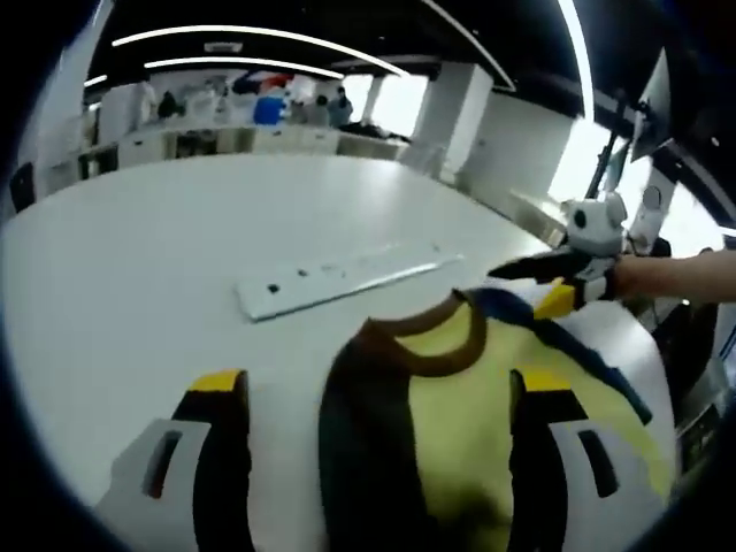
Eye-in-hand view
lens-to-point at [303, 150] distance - 183.7 centimeters
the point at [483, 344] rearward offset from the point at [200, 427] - 10.9 centimeters
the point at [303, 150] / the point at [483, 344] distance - 210.5 centimeters
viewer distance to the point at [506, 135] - 348.8 centimeters
